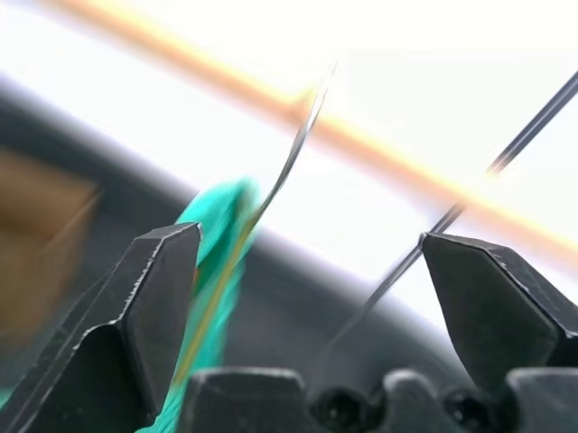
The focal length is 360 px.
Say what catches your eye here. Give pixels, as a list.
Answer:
- teal cloth (216,234)
- thin curved wire (303,136)

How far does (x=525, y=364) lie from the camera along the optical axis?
0.217 ft

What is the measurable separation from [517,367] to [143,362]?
7.0 centimetres

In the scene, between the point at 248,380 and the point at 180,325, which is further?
the point at 180,325

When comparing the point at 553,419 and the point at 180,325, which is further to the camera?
the point at 180,325

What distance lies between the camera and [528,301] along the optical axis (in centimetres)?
6.7

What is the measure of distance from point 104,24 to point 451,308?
0.172m

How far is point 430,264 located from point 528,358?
4.0 centimetres

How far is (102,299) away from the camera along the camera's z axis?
6.4 centimetres

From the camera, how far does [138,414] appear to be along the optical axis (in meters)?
0.067

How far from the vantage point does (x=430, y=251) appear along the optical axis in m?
0.103

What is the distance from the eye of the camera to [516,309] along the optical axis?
0.227ft

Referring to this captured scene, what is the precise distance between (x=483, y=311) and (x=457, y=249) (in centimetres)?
1.7

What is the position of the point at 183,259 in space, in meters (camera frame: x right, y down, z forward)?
(-0.025, 0.011, 0.089)

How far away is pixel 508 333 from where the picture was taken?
70 mm

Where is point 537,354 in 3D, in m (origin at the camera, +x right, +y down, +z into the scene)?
(0.046, 0.025, 0.064)

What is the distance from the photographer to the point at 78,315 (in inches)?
2.41
